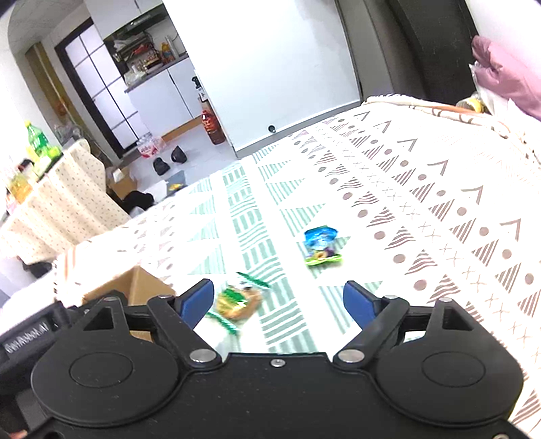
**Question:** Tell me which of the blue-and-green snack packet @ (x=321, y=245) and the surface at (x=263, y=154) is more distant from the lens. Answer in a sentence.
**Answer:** Of the pair the blue-and-green snack packet @ (x=321, y=245) and the surface at (x=263, y=154), the one farther out is the surface at (x=263, y=154).

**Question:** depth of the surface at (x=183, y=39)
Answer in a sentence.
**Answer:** The z-distance from the camera to the surface at (x=183, y=39) is 1036 millimeters.

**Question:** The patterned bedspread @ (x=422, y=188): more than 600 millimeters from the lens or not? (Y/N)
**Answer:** N

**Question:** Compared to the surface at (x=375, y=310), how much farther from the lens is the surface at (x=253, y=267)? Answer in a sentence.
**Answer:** Subtracting the depth of the surface at (x=375, y=310) from that of the surface at (x=253, y=267) gives 275 millimeters.

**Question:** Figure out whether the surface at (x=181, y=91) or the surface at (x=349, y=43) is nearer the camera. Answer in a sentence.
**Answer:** Looking at the surface at (x=349, y=43) and the surface at (x=181, y=91), what sits nearer the lens is the surface at (x=349, y=43).

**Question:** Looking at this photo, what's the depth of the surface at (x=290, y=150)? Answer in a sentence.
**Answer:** Measured from the camera, the surface at (x=290, y=150) is 549 millimeters away.

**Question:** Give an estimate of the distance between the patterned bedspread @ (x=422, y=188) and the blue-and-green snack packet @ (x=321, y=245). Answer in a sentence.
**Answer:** Measured in 3D, the distance from the patterned bedspread @ (x=422, y=188) to the blue-and-green snack packet @ (x=321, y=245) is 187 millimeters.

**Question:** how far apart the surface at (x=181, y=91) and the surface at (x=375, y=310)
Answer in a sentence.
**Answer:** The actual distance between the surface at (x=181, y=91) and the surface at (x=375, y=310) is close to 2748 millimeters.

